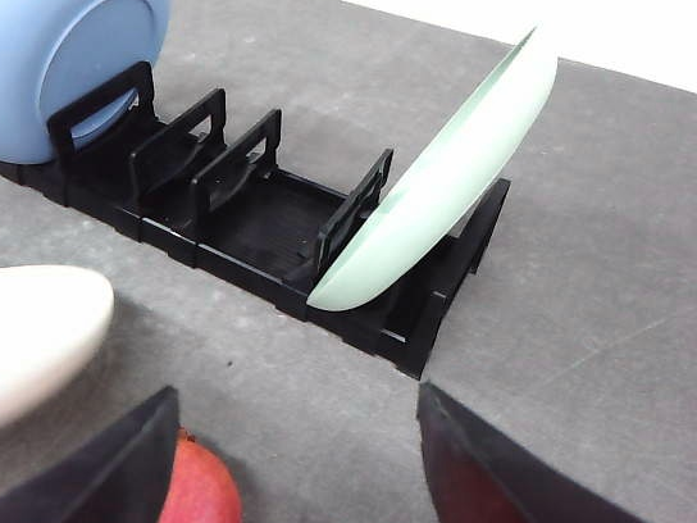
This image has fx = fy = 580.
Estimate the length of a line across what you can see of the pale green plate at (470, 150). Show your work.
Real size ≈ 16.0 cm
Edge pixels: (336, 309), (554, 53)
Apparent size = √((554 − 336)² + (309 − 53)²) = 336 px
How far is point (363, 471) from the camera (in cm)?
31.9
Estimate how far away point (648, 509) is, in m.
0.31
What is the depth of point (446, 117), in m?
0.56
